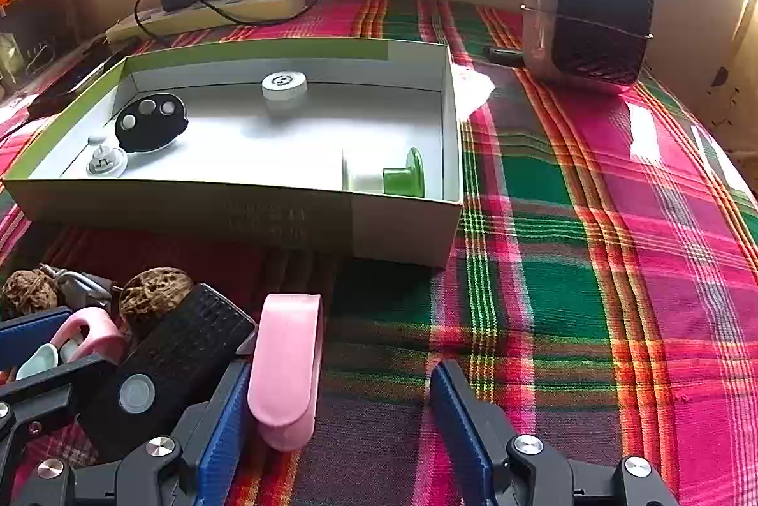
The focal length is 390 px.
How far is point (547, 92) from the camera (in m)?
0.248
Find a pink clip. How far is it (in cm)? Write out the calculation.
Location: (287, 372)
Opposite edges: (251, 368), (319, 375)
Size in the image = sqrt((319 - 251)**2 + (375 - 368)**2) = 68 px
Physical size ~ 1.9 cm
Distance = focal length * physical size / size in the image = 390 * 1.9 / 68 = 10.9 cm
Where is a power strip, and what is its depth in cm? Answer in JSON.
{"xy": [262, 6], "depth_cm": 34.9}
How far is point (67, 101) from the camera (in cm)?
27.8
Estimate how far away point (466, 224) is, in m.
0.166
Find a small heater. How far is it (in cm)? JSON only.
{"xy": [588, 15], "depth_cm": 19.6}
